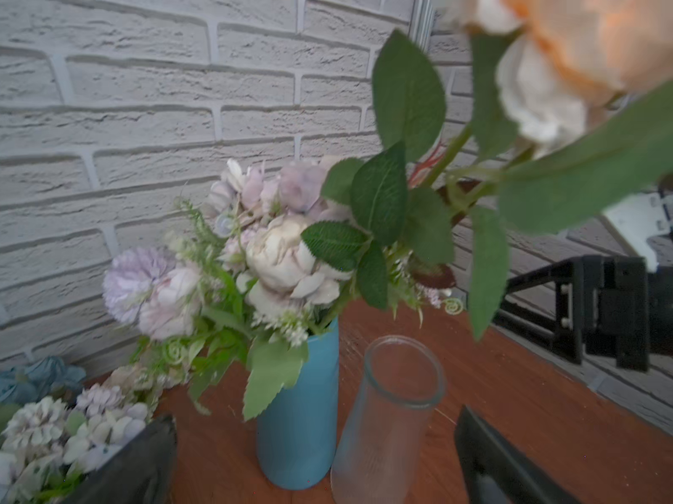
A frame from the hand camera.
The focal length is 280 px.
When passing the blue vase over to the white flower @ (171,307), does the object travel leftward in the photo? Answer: Yes.
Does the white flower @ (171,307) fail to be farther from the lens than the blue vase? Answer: Yes.
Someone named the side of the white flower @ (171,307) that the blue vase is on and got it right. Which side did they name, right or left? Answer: Right.
